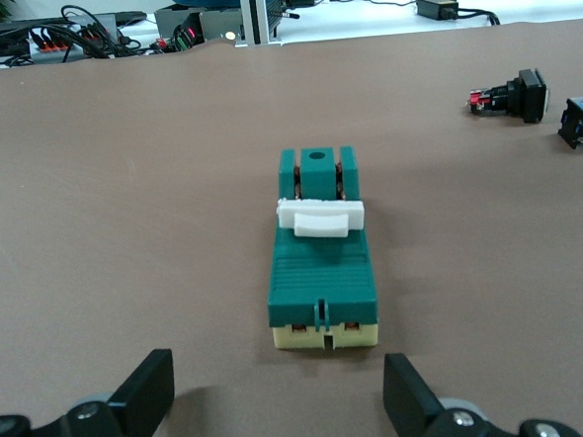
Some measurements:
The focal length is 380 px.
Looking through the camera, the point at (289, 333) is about 0.159 m away.
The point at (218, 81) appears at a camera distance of 0.514 m.
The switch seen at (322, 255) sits 0.168 m from the camera.
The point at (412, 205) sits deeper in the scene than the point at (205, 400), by 0.098 m.
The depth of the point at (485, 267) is 0.195 m.
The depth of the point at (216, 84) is 0.502 m.
